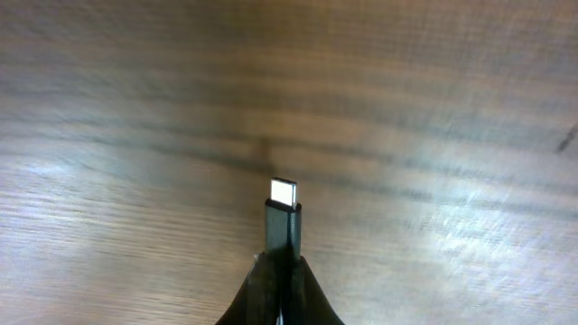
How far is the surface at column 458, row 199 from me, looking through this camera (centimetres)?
about 9.3 centimetres
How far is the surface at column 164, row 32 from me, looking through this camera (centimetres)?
about 7.7 centimetres
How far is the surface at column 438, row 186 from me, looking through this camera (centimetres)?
about 9.1 centimetres
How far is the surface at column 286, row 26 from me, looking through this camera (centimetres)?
about 7.4 centimetres
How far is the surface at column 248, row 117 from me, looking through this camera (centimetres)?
about 8.6 centimetres
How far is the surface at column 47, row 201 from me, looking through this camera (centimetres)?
about 10.4 centimetres
